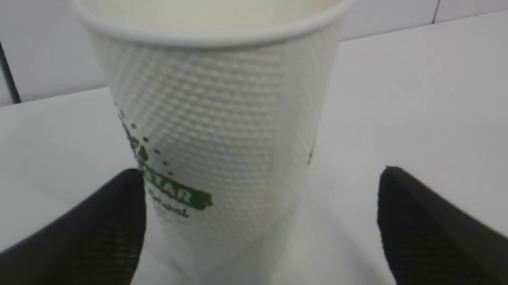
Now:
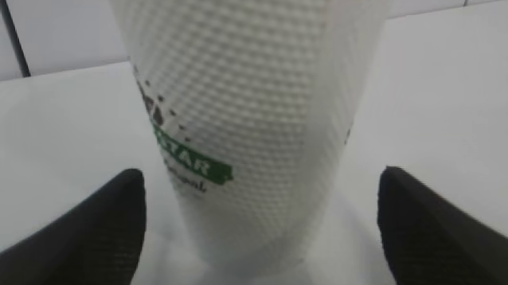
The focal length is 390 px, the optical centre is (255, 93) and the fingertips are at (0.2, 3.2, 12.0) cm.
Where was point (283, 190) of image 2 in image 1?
[256, 210]
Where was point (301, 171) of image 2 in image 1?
[271, 192]
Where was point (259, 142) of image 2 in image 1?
[233, 172]
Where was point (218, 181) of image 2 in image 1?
[199, 207]
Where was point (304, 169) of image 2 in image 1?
[274, 190]
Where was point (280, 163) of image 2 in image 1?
[252, 187]
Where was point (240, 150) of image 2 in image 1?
[217, 178]
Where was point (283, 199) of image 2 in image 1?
[257, 217]
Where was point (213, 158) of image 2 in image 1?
[194, 187]
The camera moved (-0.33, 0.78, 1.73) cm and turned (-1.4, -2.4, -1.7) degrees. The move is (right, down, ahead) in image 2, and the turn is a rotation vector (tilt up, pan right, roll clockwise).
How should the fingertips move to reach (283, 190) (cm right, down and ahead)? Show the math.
Match in image 1: (256, 210)
Lens distortion: small
Corrected for the turn = (256, 210) rotated by (1.4, 2.4, 1.7) degrees = (269, 200)
Shift in x = 269 − 283 = -14 px
Pixels from centre = 269 − 255 = 14 px
Depth = (focal length × move right − pixels from centre × move ahead) / shift = (390 × (-0.33) − 14 × 1.73) / (-14) = (-128.7 − 24.22) / (-14) = -152.92 / (-14) = 10.9 cm
Right of the camera = (x − centre x) × depth / focal length = (283 − 255) × 10.9 / 390 = 0.8 cm
Down from the camera = (y − centre y) × depth / focal length = (190 − 93) × 10.9 / 390 = 2.7 cm
Offset = (right, down, depth) − fingertips = (0.8, 2.7, 10.9) − (0.2, 3.2, 12.0) = (0.6, -0.5, -1.1) cm
Between the fingers? yes
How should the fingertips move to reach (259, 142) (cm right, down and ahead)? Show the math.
Match in image 1: (233, 172)
Lens distortion: small, but there's too little parallax to triangulate reliably
Depth ≈ 10.2 cm
Right of the camera = (x − centre x) × depth / focal length = (259 − 255) × 10.2 / 390 = 0.1 cm
Down from the camera = (y − centre y) × depth / focal length = (142 − 93) × 10.2 / 390 = 1.3 cm
Offset = (right, down, depth) − fingertips = (0.1, 1.3, 10.2) − (0.2, 3.2, 12.0) = (-0.1, -1.9, -1.8) cm
Between the fingers? no
